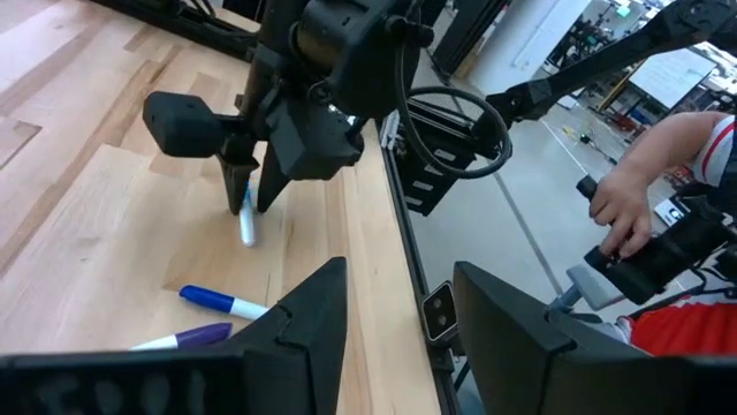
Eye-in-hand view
How far in the gripper's pointing direction does the light-blue cap @ (244, 225) lie beyond the fingertips in m? Tell me briefly. Answer: Around 0.219 m to go.
Left/right offset of the light-blue cap @ (244, 225) with respect to the end effector in m? Answer in a sentence. Answer: It's 0.127 m left.
